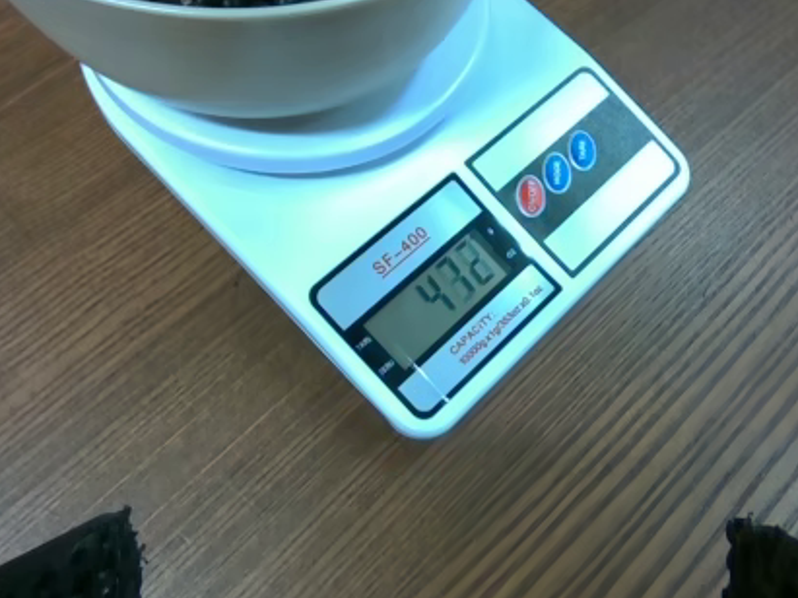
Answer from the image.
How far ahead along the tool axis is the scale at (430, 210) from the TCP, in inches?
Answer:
roughly 5.5 inches
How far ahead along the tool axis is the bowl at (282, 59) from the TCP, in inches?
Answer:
roughly 3.5 inches
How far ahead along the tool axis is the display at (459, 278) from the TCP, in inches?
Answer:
roughly 5.0 inches
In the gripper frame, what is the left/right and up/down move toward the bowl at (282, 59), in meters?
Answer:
left by 0.038 meters, up by 0.064 meters
